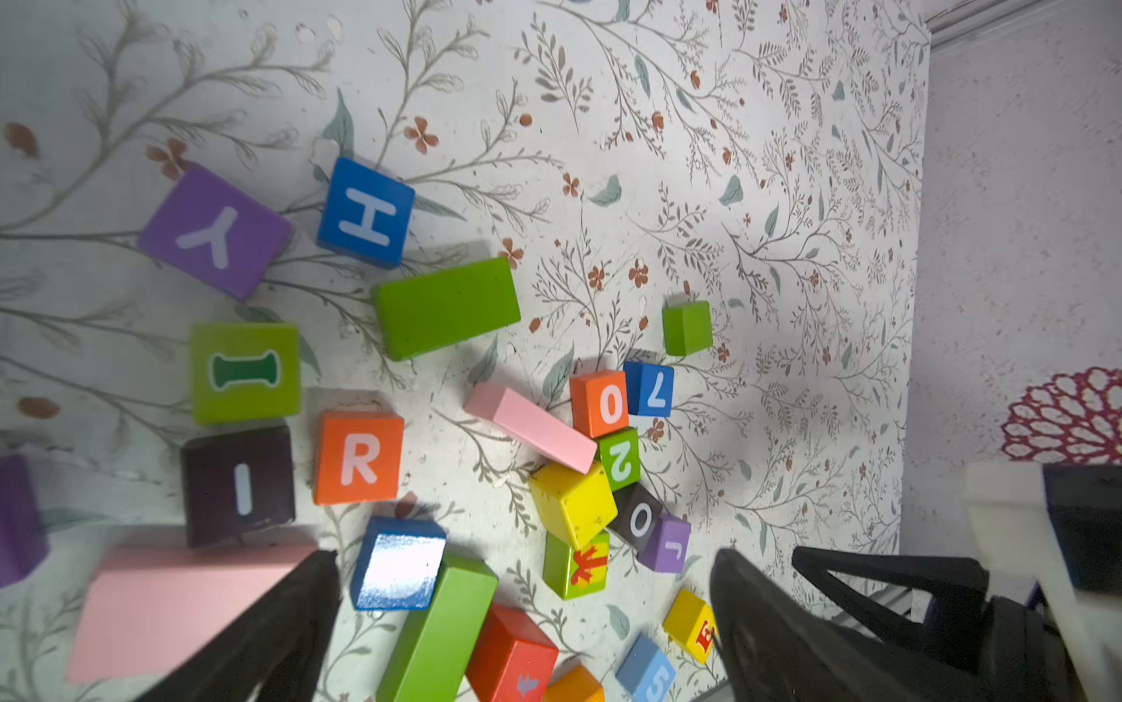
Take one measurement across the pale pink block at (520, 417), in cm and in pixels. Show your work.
Real size ≈ 6.4 cm
Opposite edges: (472, 391), (592, 458)
Apparent size = √((592 − 472)² + (458 − 391)²) = 137 px
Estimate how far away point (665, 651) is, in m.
0.267
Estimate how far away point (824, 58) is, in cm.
37.8
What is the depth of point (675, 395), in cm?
26.5
